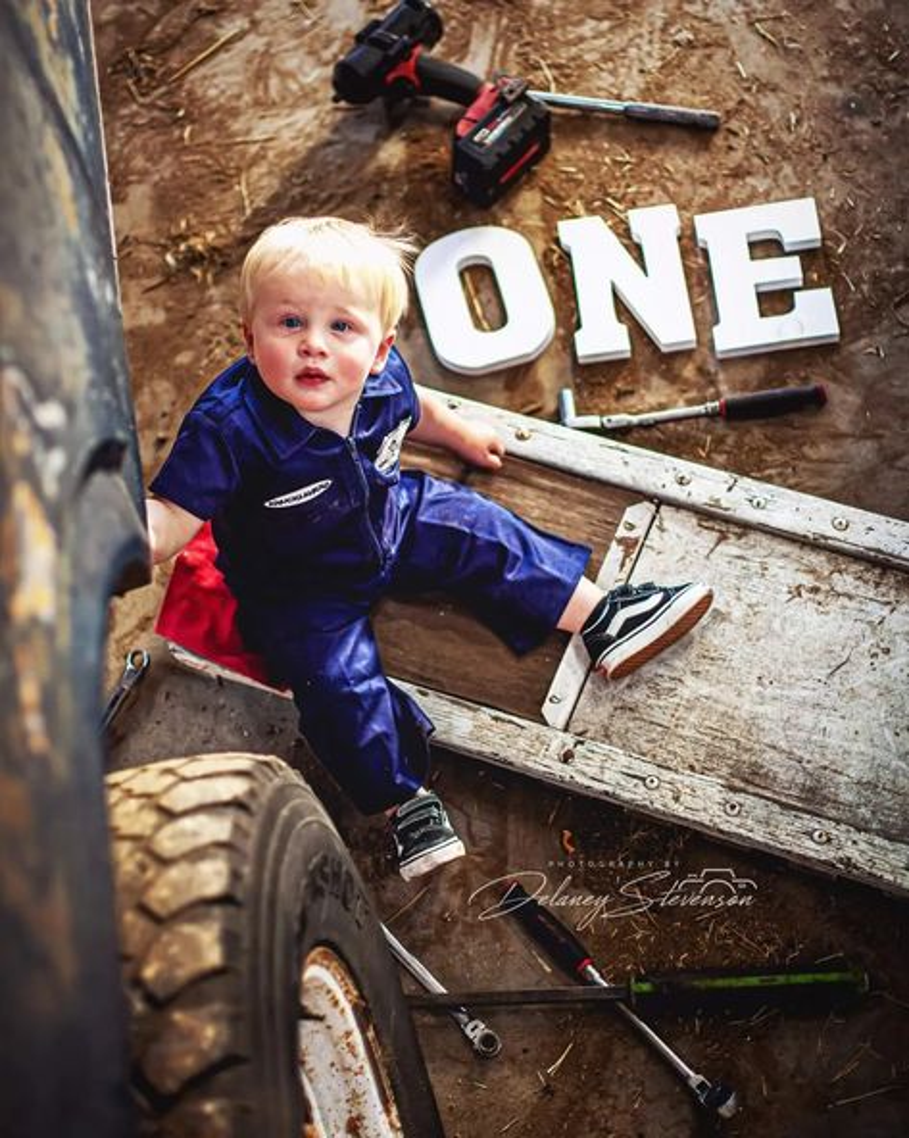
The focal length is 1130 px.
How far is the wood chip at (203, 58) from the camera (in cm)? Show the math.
Edges: (167, 80), (248, 26)
True size parallel to the image plane ≈ 32.7 cm
Apparent size = √((248 - 167)² + (80 - 26)²) = 97 px
Distance from the camera = focal length × true size / apparent size = 1130 × 32.7 / 97 = 380.9 cm
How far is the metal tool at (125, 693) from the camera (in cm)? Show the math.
Edges: (141, 648), (108, 732)
True size parallel to the image plane ≈ 24.1 cm
Apparent size = √((141 - 108)² + (732 - 648)²) = 90 px
Distance from the camera = focal length × true size / apparent size = 1130 × 24.1 / 90 = 302.6 cm
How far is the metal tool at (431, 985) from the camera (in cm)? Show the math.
Edges: (382, 932), (499, 1050)
True size parallel to the image plane ≈ 40.7 cm
Apparent size = √((499 - 382)² + (1050 - 932)²) = 166 px
Distance from the camera = focal length × true size / apparent size = 1130 × 40.7 / 166 = 277.1 cm
